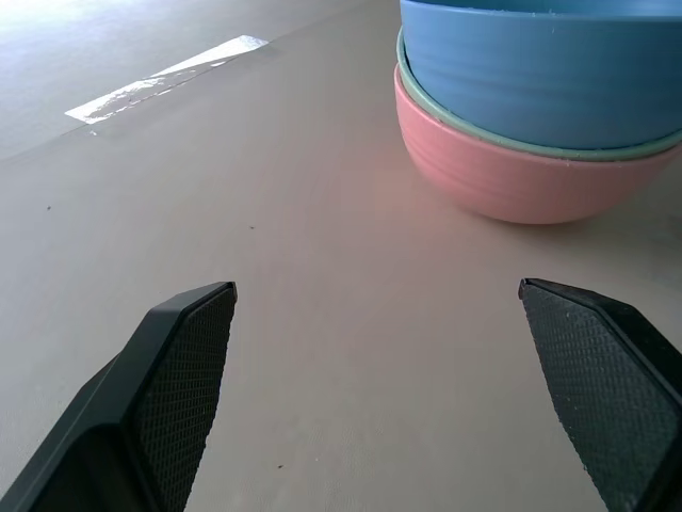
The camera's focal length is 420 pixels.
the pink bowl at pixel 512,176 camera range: 0.16 m
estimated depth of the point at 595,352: 0.07 m
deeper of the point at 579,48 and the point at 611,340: the point at 579,48
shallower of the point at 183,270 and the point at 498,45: the point at 498,45
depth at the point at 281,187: 0.23 m
